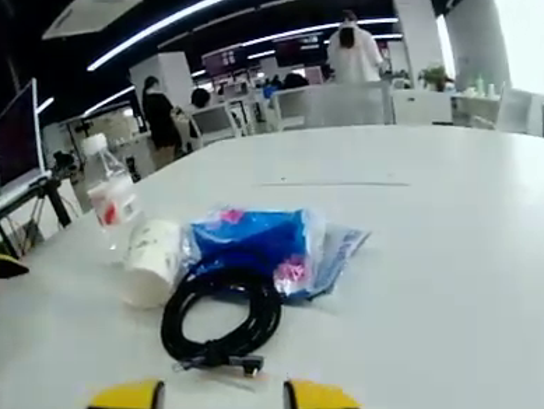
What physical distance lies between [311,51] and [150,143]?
2.540m

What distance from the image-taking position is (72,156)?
4538 millimetres

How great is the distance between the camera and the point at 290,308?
0.234 meters

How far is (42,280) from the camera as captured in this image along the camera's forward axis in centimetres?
36.0

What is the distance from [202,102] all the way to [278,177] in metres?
2.561

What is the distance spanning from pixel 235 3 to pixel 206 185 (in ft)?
16.371

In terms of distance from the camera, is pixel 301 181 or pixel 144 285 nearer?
pixel 144 285

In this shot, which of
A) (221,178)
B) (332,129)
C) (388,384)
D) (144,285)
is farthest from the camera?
(332,129)

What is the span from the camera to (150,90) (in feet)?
10.965

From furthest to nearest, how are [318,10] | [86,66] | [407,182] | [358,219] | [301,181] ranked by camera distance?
1. [318,10]
2. [86,66]
3. [301,181]
4. [407,182]
5. [358,219]

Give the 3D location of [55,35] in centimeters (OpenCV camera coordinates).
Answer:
(-234.3, -216.4, 232.7)

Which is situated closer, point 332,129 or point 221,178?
point 221,178

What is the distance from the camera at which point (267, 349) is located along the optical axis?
0.196 m

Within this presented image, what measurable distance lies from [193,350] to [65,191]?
2103 millimetres

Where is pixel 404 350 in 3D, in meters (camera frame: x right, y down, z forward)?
(0.097, 0.095, 0.172)

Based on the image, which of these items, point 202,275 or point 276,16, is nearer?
point 202,275

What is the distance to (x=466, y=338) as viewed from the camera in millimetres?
165

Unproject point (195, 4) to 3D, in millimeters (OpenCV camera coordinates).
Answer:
(-920, -2936, 3421)

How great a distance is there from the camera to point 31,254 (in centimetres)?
49.1

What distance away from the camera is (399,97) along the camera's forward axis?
2615mm

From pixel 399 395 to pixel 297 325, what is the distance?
99mm

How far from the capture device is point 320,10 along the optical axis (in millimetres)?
4660

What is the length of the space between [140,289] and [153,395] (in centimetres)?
19.4
